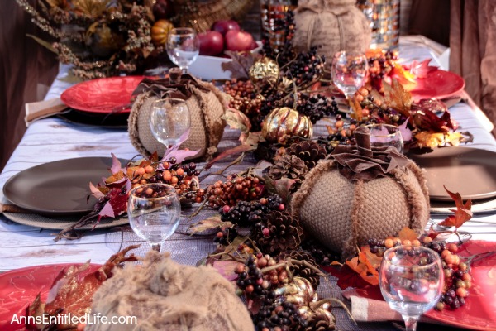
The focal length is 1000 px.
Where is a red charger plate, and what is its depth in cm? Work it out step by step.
Location: (102, 94)
Opposite edges: (62, 100), (142, 79)
Size in pixels = √((142 − 62)² + (100 − 79)²) = 83 px
True size ≈ 19.6 cm
Depth = focal length × true size / size in pixels = 1000 × 19.6 / 83 = 236.1 cm
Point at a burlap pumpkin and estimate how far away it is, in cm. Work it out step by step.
Location: (361, 196)
Opposite edges: (293, 211), (424, 183)
Size in pixels = √((424 − 293)² + (211 − 183)²) = 134 px
True size ≈ 19.8 cm
Depth = focal length × true size / size in pixels = 1000 × 19.8 / 134 = 147.8 cm
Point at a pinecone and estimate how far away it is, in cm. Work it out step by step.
Location: (278, 233)
Opposite edges: (252, 239), (301, 227)
Size in pixels = √((301 − 252)² + (239 − 227)²) = 50 px
True size ≈ 7.3 cm
Depth = focal length × true size / size in pixels = 1000 × 7.3 / 50 = 146.0 cm
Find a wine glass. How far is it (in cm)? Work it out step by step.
Location: (154, 213)
Opposite edges: (153, 183), (157, 251)
Size in pixels = √((157 − 153)² + (251 − 183)²) = 68 px
True size ≈ 9.7 cm
Depth = focal length × true size / size in pixels = 1000 × 9.7 / 68 = 142.6 cm
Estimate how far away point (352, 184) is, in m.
1.469
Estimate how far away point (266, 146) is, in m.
1.865
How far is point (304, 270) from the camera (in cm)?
137.3
